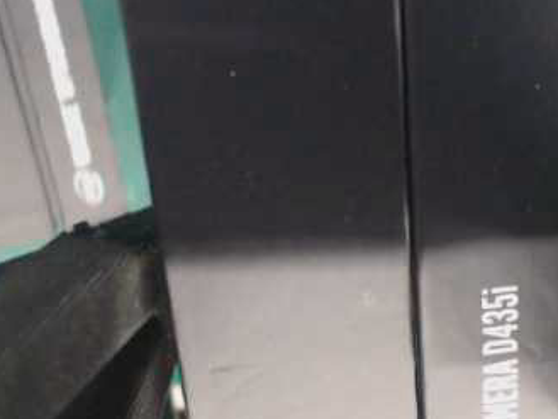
Query: The black box located at (357, 117): less than 20 cm from camera? (Y/N)
Result: Y
Query: From the camera, how far is pixel (161, 324) (cm)? Reply in plain English.
Result: 15.2 cm, roughly.
Query: How far does pixel (284, 294) lie from the point of view of this shot (cm)? Reply in plain English.
Result: The depth is 13.7 cm.
Query: Quick check: how far is pixel (161, 324) from the black box located at (357, 117) (cm)? Reply in plain English.
Result: Looks like 4.4 cm.
Query: depth from camera for pixel (387, 234)
Give it in cm. Reply in plain English.
Result: About 13.3 cm.
